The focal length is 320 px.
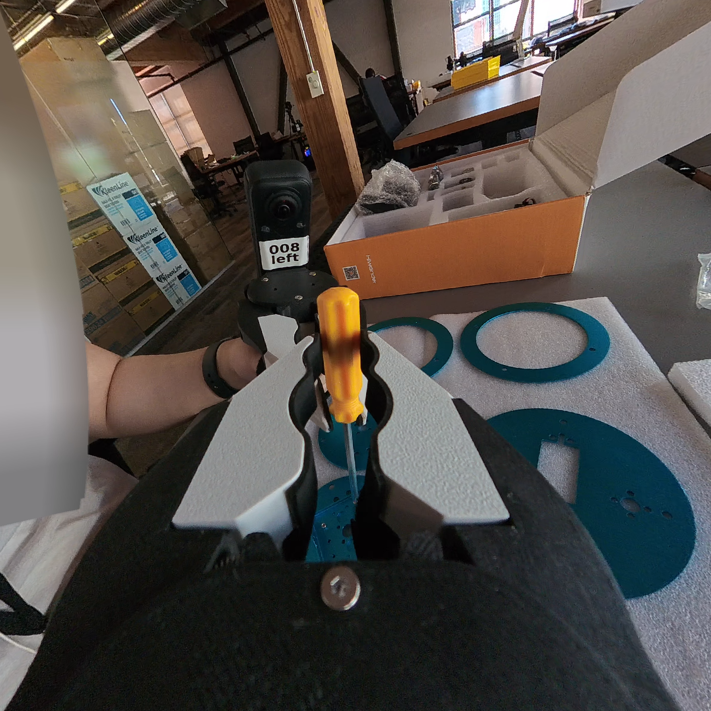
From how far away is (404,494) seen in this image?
0.223 feet

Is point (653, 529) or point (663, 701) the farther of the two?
point (653, 529)

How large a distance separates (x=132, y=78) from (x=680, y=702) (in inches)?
151.57

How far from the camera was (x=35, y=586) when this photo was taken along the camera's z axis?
23.4cm

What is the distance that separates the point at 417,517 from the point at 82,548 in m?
0.351

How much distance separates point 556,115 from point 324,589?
2.379 ft

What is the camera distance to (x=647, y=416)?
222 mm

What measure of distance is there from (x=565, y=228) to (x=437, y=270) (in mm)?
135

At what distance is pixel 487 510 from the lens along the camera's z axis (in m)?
0.065

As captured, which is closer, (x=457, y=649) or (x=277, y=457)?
(x=457, y=649)

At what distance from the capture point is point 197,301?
2902mm

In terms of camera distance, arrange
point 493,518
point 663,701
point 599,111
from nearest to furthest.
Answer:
1. point 663,701
2. point 493,518
3. point 599,111

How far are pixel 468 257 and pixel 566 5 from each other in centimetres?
772.3

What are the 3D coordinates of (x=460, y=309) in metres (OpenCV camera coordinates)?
(0.122, -0.052, 0.382)

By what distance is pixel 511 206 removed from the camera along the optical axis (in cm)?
41.9

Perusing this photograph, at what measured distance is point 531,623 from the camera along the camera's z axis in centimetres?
4.6

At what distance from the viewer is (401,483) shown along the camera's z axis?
0.230 feet

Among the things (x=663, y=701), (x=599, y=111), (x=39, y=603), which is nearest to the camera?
(x=663, y=701)

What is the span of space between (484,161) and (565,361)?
462mm

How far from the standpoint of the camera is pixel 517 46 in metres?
2.990

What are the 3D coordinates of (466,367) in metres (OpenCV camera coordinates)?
(0.102, 0.012, 0.303)

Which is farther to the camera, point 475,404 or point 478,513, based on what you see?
point 475,404

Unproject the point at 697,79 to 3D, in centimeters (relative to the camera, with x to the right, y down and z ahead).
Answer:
(26.8, -21.6, 26.8)
